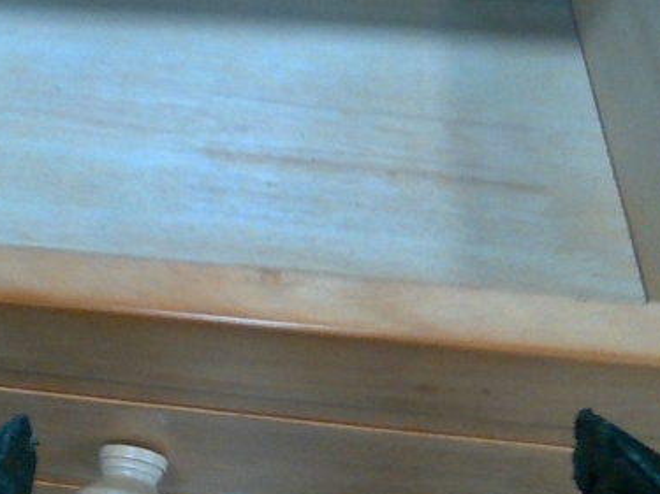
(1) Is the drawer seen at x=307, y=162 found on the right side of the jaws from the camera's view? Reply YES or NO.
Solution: YES
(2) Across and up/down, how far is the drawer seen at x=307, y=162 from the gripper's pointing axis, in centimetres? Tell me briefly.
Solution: Move 2.2cm to the right and 3.9cm down.
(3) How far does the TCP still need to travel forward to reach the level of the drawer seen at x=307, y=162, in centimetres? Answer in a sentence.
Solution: The forward distance from the fingertips along the tool axis to the drawer seen at x=307, y=162 is 21.0cm.
